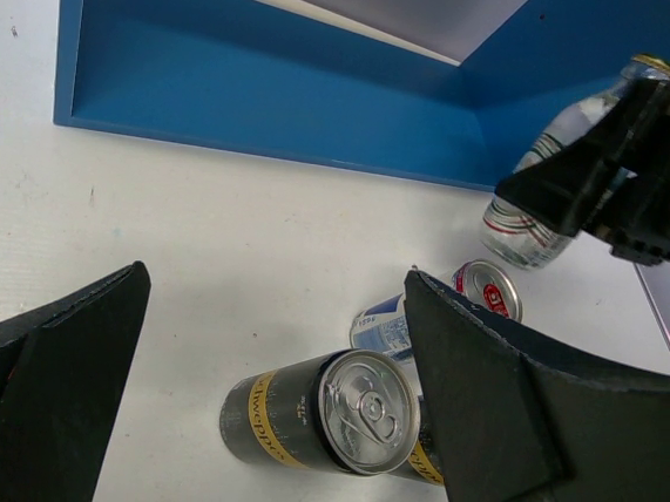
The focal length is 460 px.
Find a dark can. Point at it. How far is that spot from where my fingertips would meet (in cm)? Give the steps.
Where the fingertips would meet: at (274, 278), depth ~ 14.9 cm
Dark can: at (339, 411), depth ~ 20.4 cm
Forward = object depth - fingertip depth = 20.4 - 14.9 = 5.5 cm
Right of the fingertips ~ 2.7 cm
Down from the fingertips ~ 6.6 cm
Total distance = sqrt(forward**2 + right**2 + down**2) = sqrt(5.5**2 + 2.7**2 + 6.6**2) = 9.0 cm
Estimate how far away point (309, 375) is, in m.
0.22
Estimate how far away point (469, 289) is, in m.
0.30
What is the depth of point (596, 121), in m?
0.31
